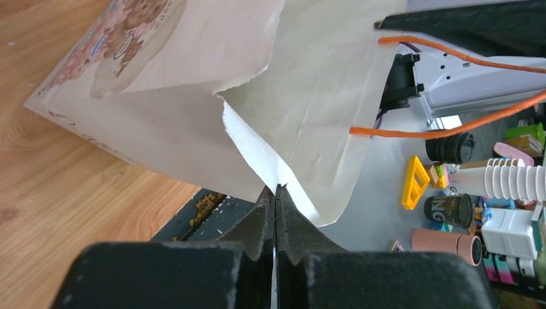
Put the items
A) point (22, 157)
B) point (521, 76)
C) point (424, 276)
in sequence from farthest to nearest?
point (521, 76) → point (22, 157) → point (424, 276)

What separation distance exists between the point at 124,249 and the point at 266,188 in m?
0.10

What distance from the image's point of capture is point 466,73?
0.40m

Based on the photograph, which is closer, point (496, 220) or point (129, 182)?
point (129, 182)

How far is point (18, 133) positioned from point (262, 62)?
0.29 meters

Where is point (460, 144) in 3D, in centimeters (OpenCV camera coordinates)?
(46.4, -3.2, 70.4)

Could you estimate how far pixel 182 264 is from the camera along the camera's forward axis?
3.2 centimetres

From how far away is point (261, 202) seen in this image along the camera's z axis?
113mm

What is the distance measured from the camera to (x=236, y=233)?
0.274 ft

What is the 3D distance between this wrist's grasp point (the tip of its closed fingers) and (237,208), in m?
0.27

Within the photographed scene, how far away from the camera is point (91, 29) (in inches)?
11.23

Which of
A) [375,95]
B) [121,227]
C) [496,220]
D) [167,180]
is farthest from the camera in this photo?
[496,220]

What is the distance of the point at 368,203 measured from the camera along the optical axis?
0.60 m

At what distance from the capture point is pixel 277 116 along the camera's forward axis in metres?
0.21

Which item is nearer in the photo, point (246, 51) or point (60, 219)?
point (246, 51)

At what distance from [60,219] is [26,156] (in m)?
0.07

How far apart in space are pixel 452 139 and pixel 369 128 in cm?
67.0

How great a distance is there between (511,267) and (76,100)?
3.85m

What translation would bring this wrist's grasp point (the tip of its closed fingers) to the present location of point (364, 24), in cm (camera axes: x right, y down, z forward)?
(6.5, -11.5, 5.5)

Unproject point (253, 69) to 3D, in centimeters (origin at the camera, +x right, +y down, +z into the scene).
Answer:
(-0.9, -3.1, 9.7)

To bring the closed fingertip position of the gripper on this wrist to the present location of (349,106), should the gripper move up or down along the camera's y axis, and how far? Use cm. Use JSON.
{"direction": "up", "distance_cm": 5.1}

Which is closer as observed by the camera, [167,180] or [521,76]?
[167,180]

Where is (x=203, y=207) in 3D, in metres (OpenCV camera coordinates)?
(-0.104, 0.071, 0.389)

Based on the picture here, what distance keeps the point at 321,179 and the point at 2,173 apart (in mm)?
294

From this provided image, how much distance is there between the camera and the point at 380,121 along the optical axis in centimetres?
63.2

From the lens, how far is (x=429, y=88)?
1.414 ft

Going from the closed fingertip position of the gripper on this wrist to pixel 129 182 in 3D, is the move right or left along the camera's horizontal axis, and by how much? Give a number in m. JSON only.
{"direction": "left", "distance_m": 0.170}
